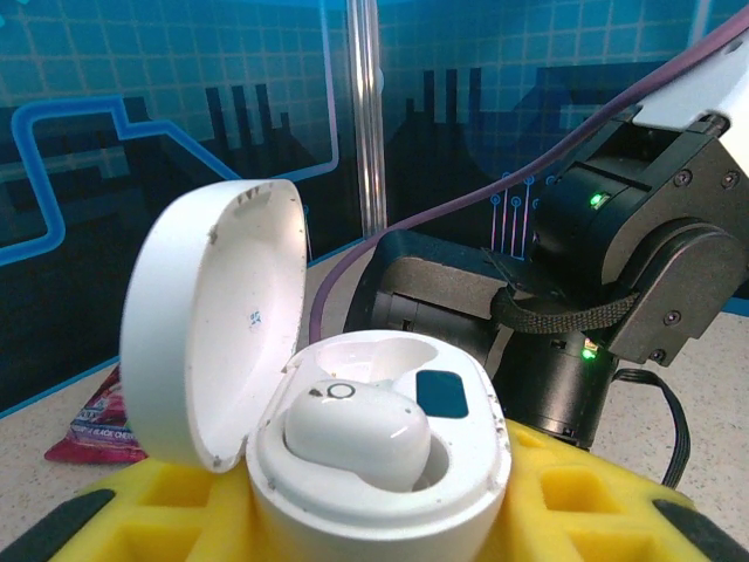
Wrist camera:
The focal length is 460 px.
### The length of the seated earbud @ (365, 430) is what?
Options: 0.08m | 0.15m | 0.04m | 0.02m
0.02m

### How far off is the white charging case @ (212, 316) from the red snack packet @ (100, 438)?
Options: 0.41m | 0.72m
0.41m

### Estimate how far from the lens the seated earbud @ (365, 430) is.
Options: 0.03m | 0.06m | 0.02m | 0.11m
0.06m

